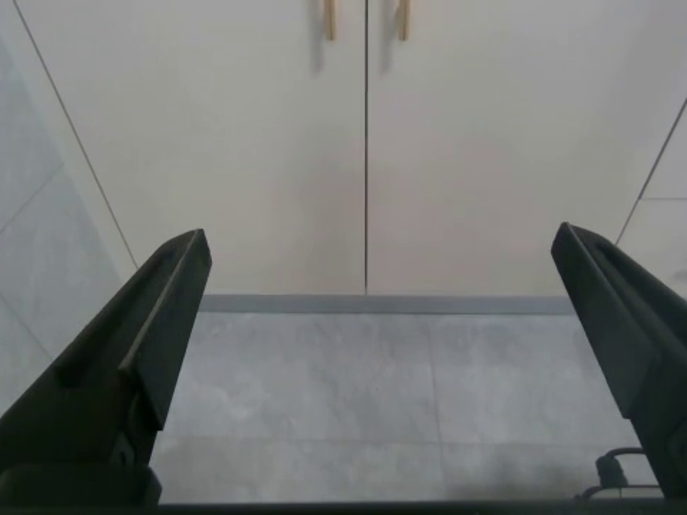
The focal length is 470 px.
Say the depth of point (354, 358). Answer: Roughly 36.6 in
Say the depth of point (520, 163). Answer: Roughly 26.7 in
Say the depth of point (428, 489). Answer: Roughly 29.1 in
Say the depth of point (365, 169). Answer: Roughly 27.3 in
